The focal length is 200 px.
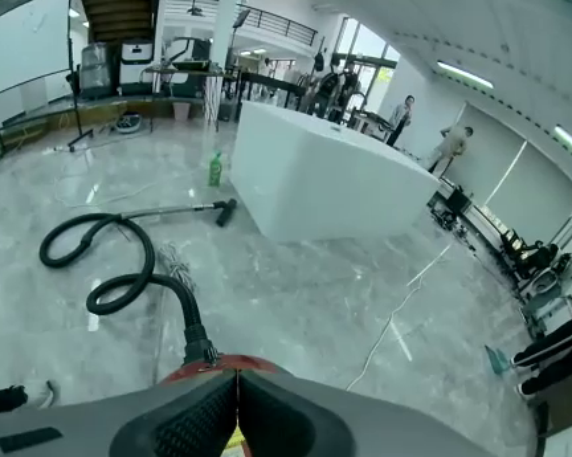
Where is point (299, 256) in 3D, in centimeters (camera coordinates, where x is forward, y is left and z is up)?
(109.9, -7.8, -14.9)

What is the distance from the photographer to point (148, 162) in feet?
4.801

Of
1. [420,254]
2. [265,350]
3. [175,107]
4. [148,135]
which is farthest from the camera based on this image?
[175,107]

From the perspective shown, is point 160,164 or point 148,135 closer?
point 160,164

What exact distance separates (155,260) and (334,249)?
1.009m

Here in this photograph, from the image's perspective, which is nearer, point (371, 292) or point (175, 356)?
point (175, 356)

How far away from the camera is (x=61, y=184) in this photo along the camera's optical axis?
2.985ft

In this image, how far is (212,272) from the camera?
81.5 cm

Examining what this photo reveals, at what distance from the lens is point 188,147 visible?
1937mm

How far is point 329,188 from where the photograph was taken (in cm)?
102.3

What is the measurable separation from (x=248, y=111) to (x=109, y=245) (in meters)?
1.104

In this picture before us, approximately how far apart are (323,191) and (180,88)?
3606 millimetres

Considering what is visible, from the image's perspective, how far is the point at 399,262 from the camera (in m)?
1.456

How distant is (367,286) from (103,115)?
3.936 m

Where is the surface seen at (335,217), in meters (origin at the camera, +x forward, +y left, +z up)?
(1.198, -0.287, 0.064)

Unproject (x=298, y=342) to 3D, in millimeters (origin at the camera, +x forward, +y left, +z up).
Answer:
(698, -64, -429)

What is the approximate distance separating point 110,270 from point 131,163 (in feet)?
3.907

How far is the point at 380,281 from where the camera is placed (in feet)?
3.914

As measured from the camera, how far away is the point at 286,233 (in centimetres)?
111.0

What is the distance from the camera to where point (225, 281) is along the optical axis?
80.3 cm

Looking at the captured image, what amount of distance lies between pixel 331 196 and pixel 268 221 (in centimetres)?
35.2

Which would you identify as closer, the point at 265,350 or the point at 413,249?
the point at 265,350

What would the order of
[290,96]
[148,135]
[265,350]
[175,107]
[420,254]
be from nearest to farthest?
[265,350]
[420,254]
[148,135]
[175,107]
[290,96]
